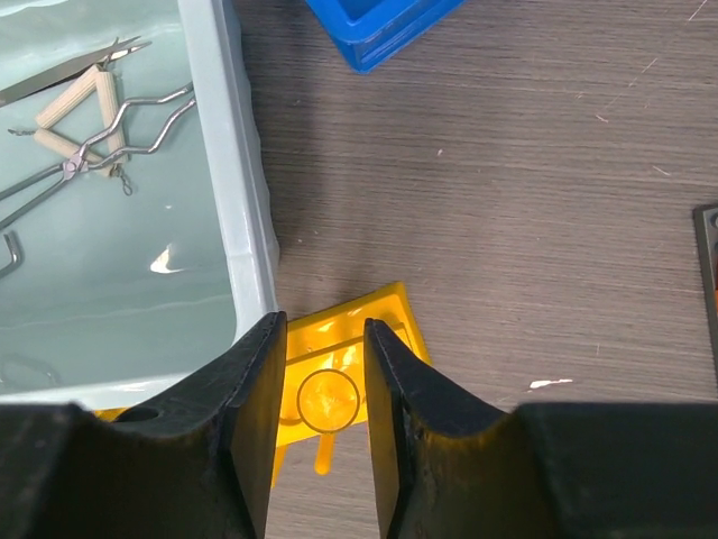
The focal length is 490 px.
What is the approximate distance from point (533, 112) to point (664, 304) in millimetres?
145

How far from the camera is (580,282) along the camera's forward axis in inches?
12.25

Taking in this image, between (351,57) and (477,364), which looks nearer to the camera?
(351,57)

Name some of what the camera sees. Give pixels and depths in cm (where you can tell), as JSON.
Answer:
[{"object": "clear tube", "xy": [327, 395]}, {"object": "teal tub", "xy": [236, 168], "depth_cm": 16.5}, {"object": "table", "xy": [526, 168], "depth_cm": 30.1}]

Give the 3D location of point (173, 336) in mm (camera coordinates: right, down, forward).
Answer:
(-88, 31, 224)

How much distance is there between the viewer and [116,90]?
29.3 cm

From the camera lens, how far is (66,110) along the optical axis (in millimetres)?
298

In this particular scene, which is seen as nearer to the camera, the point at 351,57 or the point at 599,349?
the point at 351,57

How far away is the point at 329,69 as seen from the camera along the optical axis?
29.6cm

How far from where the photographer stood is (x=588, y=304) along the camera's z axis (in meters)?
0.31

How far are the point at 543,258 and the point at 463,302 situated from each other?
56mm

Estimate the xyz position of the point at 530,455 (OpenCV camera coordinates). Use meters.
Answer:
(0.012, 0.013, 0.034)

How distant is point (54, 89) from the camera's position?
30.1cm

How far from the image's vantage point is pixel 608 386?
32.1 cm

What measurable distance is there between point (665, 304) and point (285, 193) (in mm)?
249

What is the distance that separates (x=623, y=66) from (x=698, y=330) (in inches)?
6.63

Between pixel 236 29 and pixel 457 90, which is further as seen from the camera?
pixel 457 90

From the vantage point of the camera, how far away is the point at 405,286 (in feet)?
1.04
